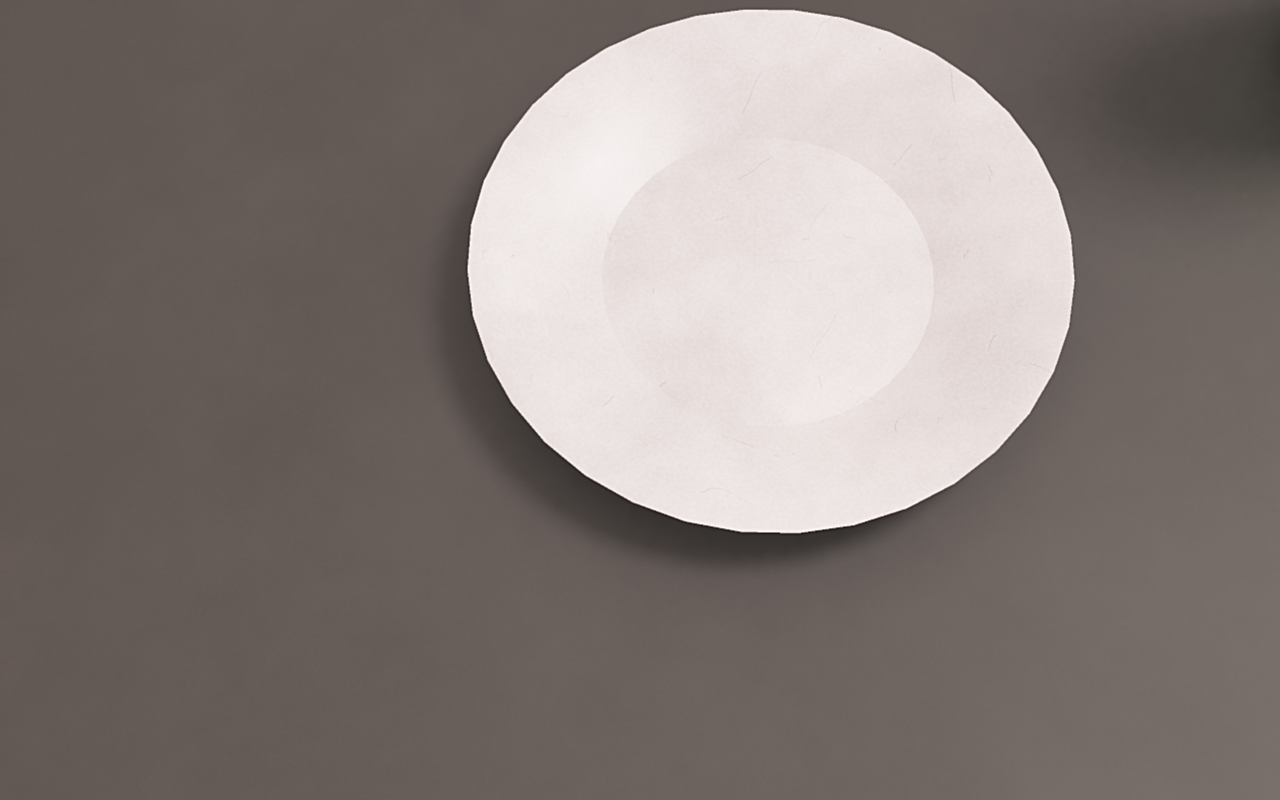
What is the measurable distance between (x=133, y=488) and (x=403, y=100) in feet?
0.451

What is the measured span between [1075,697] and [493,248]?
0.622 ft

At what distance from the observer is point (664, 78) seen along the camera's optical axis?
51.4 centimetres

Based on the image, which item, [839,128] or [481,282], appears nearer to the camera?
[481,282]

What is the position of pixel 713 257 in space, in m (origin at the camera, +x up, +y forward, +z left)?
(0.039, 0.499, -0.020)

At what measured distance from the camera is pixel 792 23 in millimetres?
517

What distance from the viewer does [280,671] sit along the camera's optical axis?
0.453 m

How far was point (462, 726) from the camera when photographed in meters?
0.446

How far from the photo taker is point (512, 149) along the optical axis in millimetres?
500

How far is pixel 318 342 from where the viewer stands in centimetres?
49.4

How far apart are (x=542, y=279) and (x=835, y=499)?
100 millimetres

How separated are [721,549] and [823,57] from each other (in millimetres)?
148

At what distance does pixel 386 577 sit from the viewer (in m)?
0.464

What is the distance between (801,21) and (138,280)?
20.0 cm

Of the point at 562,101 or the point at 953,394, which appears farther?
the point at 562,101

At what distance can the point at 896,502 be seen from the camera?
452mm

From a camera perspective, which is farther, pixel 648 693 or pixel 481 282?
pixel 481 282

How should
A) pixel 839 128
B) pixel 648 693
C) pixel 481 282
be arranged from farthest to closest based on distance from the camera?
pixel 839 128 → pixel 481 282 → pixel 648 693

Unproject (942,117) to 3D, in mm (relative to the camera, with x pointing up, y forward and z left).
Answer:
(79, 506, -84)

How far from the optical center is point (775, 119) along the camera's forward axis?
515mm

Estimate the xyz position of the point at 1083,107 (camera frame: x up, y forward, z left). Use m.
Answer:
(0.084, 0.523, -0.127)

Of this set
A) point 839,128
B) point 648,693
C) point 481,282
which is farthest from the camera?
point 839,128
